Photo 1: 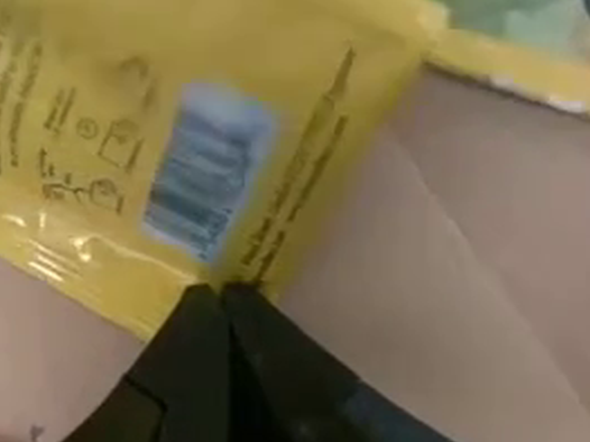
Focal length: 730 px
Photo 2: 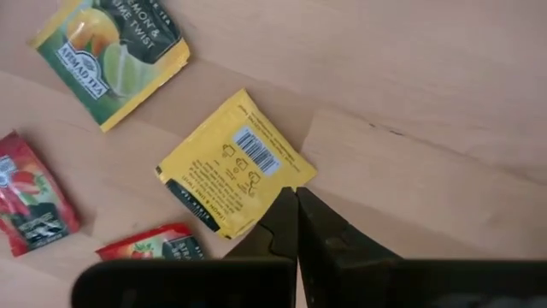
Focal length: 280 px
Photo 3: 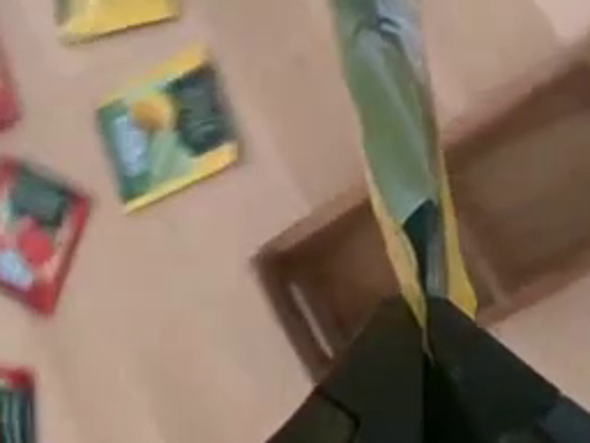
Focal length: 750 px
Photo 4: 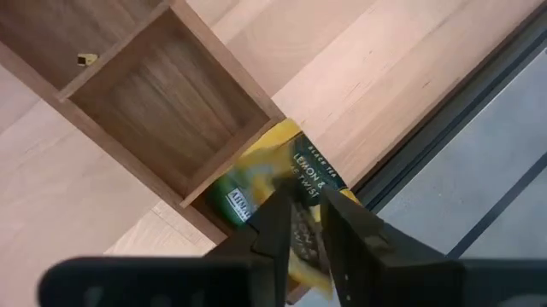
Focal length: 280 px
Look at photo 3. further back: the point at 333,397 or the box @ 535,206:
the box @ 535,206
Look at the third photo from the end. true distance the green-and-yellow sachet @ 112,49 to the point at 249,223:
13 centimetres
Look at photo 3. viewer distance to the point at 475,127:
29 centimetres
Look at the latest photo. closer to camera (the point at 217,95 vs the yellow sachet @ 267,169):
the yellow sachet @ 267,169
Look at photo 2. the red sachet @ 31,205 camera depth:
19 centimetres
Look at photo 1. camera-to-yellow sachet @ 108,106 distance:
9 centimetres
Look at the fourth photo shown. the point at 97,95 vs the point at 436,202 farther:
the point at 436,202
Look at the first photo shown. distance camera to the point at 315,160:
9 centimetres
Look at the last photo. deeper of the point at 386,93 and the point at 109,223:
the point at 386,93
